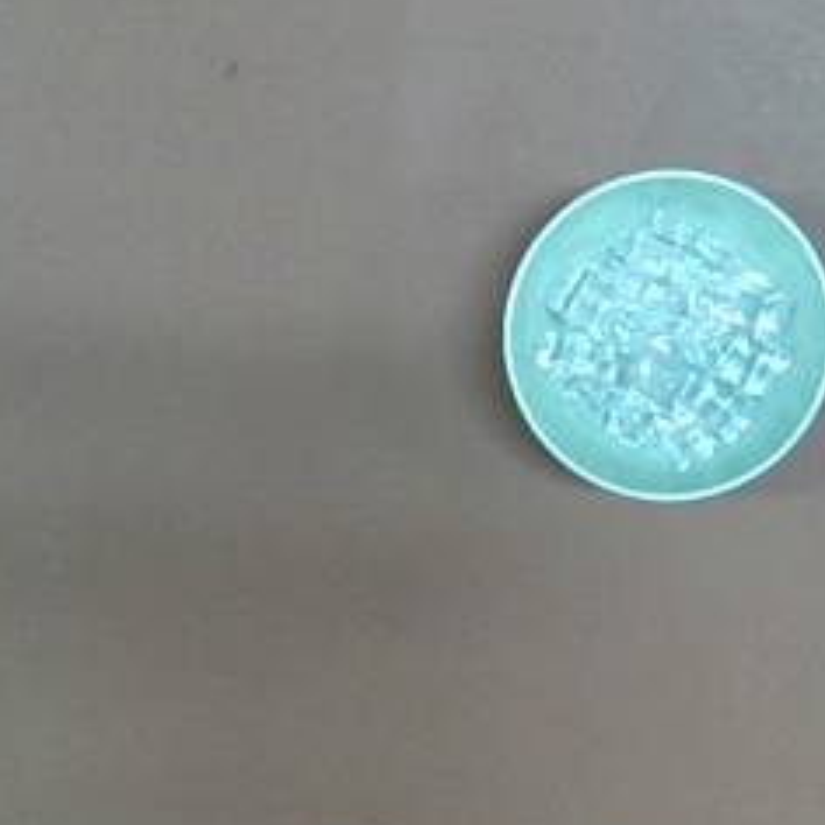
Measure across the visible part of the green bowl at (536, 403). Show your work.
True size ≈ 13.8 cm
Opposite edges: (669, 173), (669, 501)
Size in pixels = 501 - 173 = 328 px
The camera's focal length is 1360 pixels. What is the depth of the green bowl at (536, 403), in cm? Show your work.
Distance from the camera = focal length * true size / size in pixels = 1360 * 13.8 / 328 = 57.2 cm
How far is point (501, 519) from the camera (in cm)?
62.0
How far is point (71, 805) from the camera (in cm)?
64.6
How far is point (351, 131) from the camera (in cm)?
59.0
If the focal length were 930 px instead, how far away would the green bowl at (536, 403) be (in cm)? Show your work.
Distance from the camera = focal length * true size / size in pixels = 930 * 13.8 / 328 = 39.1 cm
